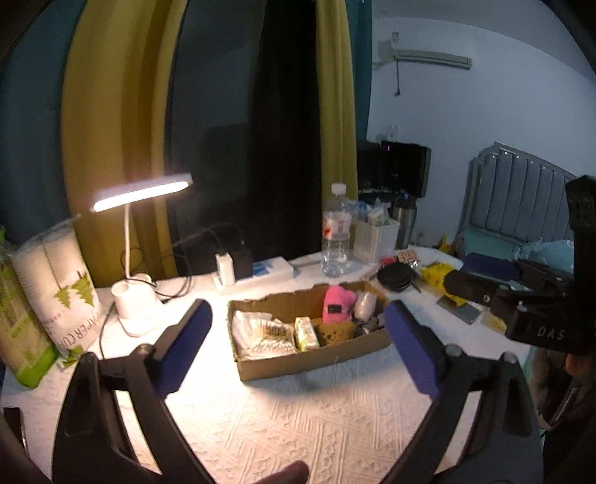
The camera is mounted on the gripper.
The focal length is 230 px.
Estimate the extra distance from the camera to the spot at pixel (279, 250) compared with the brown plush at (337, 330). Use centimetres. Tell me briefly.
Answer:
Close to 95.0 centimetres.
Find the distance between the pink plush and the camera. Use centimetres. Tell me briefly.
Answer:
Somewhere near 38.1 centimetres.
Point to the shallow cardboard box.
Answer:
(317, 359)
